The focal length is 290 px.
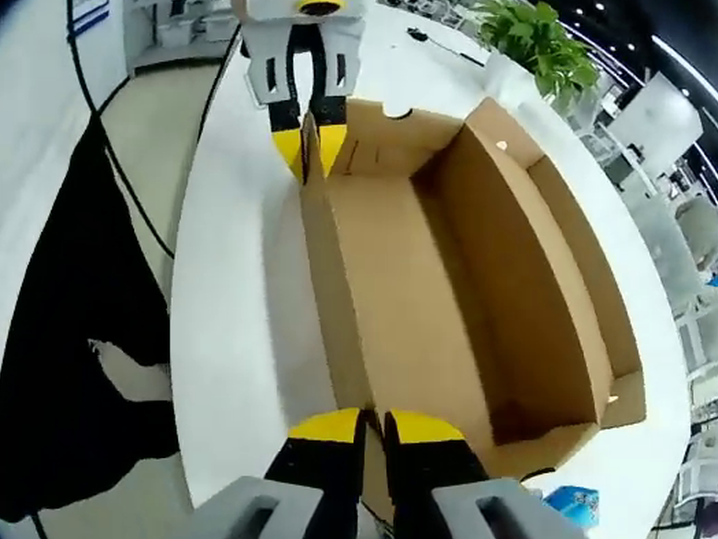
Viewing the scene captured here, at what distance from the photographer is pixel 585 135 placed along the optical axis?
1818 millimetres

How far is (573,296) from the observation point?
0.733ft

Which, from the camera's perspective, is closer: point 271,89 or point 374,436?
point 374,436

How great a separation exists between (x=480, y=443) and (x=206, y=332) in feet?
0.754

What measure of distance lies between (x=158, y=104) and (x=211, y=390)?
1.987 m

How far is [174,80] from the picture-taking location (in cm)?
143.6

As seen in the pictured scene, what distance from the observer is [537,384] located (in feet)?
0.600

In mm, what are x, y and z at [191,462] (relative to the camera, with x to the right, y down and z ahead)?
(-113, 126, 135)

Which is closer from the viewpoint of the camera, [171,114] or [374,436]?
[374,436]

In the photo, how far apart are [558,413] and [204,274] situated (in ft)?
0.955

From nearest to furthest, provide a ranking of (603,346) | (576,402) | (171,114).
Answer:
(576,402)
(603,346)
(171,114)

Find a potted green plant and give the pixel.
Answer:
[537, 40]

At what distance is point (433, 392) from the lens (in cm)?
20.4

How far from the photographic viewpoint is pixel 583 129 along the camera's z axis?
1.725m

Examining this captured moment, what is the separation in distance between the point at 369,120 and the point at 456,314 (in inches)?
7.32

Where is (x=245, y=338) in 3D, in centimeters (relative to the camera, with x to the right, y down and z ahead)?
(-8.0, 4.8, 18.9)

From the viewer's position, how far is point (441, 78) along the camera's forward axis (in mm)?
557

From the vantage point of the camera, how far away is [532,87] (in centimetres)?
53.7
